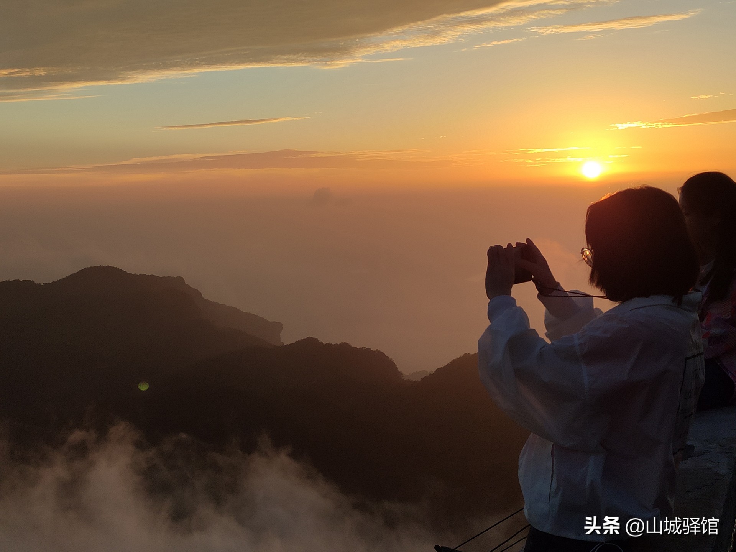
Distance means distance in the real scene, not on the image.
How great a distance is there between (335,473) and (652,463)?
239 feet

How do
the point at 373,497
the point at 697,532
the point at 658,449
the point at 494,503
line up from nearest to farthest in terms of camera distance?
1. the point at 658,449
2. the point at 697,532
3. the point at 494,503
4. the point at 373,497

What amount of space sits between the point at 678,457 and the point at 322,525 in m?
82.8

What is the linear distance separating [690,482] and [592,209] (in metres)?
2.08

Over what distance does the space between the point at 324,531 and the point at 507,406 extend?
3285 inches

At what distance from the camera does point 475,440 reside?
62375 millimetres

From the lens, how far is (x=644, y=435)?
8.27ft

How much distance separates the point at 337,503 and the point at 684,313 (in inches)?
3077

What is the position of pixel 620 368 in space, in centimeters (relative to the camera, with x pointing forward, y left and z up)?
(241, -107, -39)

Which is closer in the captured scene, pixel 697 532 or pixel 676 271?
pixel 676 271

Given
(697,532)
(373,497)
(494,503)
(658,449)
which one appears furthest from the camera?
(373,497)

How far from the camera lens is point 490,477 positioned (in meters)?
60.2

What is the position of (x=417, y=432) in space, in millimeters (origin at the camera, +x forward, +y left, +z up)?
(65750, -5694, -18100)

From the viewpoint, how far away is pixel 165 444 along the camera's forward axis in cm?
7919

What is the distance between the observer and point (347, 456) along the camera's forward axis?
2763 inches

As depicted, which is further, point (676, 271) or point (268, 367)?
point (268, 367)

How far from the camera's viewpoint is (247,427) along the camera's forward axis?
7662 centimetres

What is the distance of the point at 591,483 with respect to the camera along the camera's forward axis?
2508mm

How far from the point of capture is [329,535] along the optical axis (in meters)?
78.2

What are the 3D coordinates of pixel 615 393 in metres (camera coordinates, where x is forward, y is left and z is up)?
(2.44, -1.06, -0.50)

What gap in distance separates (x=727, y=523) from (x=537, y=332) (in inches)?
75.9

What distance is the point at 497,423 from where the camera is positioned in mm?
62250

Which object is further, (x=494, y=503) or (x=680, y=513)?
(x=494, y=503)
